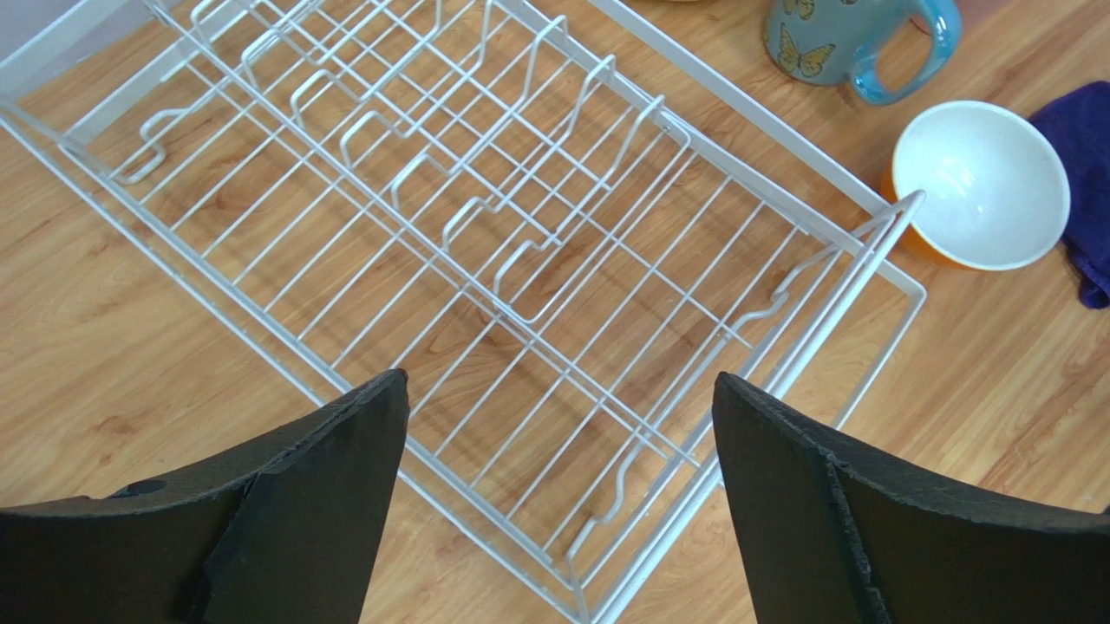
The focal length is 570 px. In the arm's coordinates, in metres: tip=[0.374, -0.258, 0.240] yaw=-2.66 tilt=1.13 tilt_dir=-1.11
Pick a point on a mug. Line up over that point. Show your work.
Mug: pixel (826, 35)
Going straight down, the gripper lands at: (551, 434)
Error right in the image ≈ 0.184 m
Error up in the image ≈ 0.263 m
Image right, in the arm's axes = (cos(yaw), sin(yaw)) = (cos(-2.66), sin(-2.66)) = (-0.886, -0.463)
Image up, in the arm's axes = (-sin(yaw), cos(yaw)) = (0.463, -0.886)
Move = error right * image right + error up * image up = 0.184 * (-0.886, -0.463) + 0.263 * (0.463, -0.886) = (-0.041, -0.318) m
Target = tip + move = (0.374, -0.258) + (-0.041, -0.318) = (0.333, -0.576) m
Length of the move = sqrt((-0.041)^2 + (-0.318)^2) = 0.321 m
Lined up before moving (within 0.02 m)? 0.321 >= 0.02, so no
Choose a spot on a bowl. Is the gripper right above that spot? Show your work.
Bowl: pixel (976, 157)
Going straight down, the gripper lands at: (551, 434)
Error right in the image ≈ 0.299 m
Error up in the image ≈ 0.192 m
Image right, in the arm's axes = (cos(yaw), sin(yaw)) = (cos(-2.66), sin(-2.66)) = (-0.886, -0.463)
Image up, in the arm's axes = (-sin(yaw), cos(yaw)) = (0.463, -0.886)
Move = error right * image right + error up * image up = 0.299 * (-0.886, -0.463) + 0.192 * (0.463, -0.886) = (-0.176, -0.309) m
Target = tip + move = (0.374, -0.258) + (-0.176, -0.309) = (0.198, -0.567) m
Length of the move = sqrt((-0.176)^2 + (-0.309)^2) = 0.356 m
Lined up (within 0.02 m)? 0.356 >= 0.02, so no
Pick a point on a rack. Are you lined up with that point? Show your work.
Rack: pixel (468, 241)
Going straight down, the gripper lands at: (551, 434)
Error right in the image ≈ -0.059 m
Error up in the image ≈ 0.130 m
Image right, in the arm's axes = (cos(yaw), sin(yaw)) = (cos(-2.66), sin(-2.66)) = (-0.886, -0.463)
Image up, in the arm's axes = (-sin(yaw), cos(yaw)) = (0.463, -0.886)
Move = error right * image right + error up * image up = -0.059 * (-0.886, -0.463) + 0.130 * (0.463, -0.886) = (0.112, -0.088) m
Target = tip + move = (0.374, -0.258) + (0.112, -0.088) = (0.486, -0.346) m
Length of the move = sqrt(0.112^2 + (-0.088)^2) = 0.142 m
Lined up (within 0.02 m)? 0.142 >= 0.02, so no
